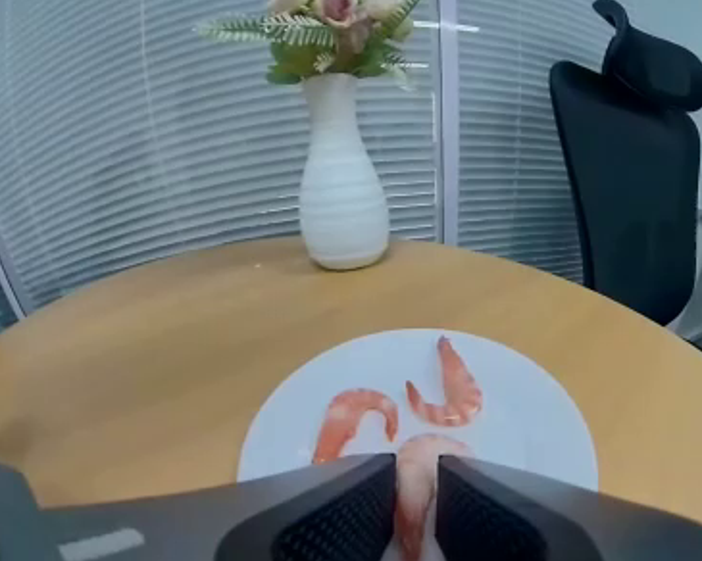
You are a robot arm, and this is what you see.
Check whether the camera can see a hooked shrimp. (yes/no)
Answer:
Yes
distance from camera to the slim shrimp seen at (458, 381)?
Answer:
13.5 cm
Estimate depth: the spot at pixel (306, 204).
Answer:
31.9 cm
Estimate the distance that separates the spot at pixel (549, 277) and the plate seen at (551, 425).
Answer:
20.1 cm
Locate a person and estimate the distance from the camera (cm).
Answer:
Not in view
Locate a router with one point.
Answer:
Can't see any router
